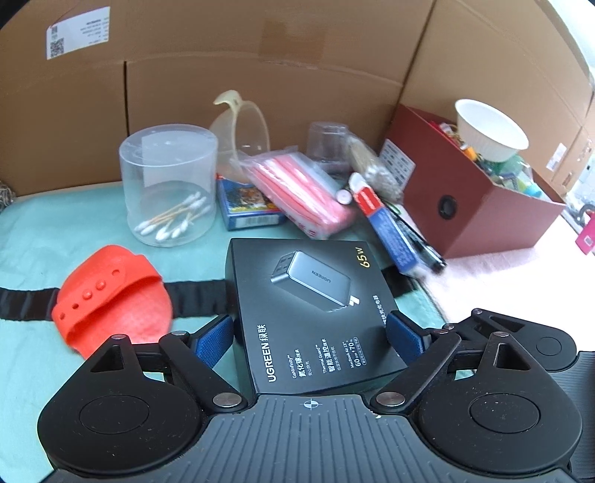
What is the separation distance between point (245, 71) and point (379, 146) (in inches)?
8.52

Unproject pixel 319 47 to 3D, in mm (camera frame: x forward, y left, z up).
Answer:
(243, -13, 224)

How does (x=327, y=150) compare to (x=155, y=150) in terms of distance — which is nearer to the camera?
(x=155, y=150)

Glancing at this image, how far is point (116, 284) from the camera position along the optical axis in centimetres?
16.3

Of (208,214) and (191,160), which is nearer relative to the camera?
(191,160)

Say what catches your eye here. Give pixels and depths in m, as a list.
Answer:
- blue card box (248, 207): 0.261 m
- dark red container (473, 207): 0.233 m
- blue-red pack (387, 222): 0.235 m
- black UGREEN charger box (312, 312): 0.139 m
- yellowish funnel (245, 126): 0.271 m
- white bowl (491, 130): 0.323 m

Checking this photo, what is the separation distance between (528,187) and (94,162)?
1.884 ft

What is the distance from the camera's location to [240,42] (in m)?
0.21

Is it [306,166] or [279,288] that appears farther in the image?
[306,166]

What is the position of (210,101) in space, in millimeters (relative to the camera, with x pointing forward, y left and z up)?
(253, 105, 163)

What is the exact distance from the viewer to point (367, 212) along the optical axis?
0.25 metres

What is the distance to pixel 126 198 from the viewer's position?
0.20 m

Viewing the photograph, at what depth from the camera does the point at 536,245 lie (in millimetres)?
395

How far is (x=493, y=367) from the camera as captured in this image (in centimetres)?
6.6

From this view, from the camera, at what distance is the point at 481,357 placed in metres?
0.08

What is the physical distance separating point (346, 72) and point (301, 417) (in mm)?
335

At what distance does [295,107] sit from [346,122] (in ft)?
0.24

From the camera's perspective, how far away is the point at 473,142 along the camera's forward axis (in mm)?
297
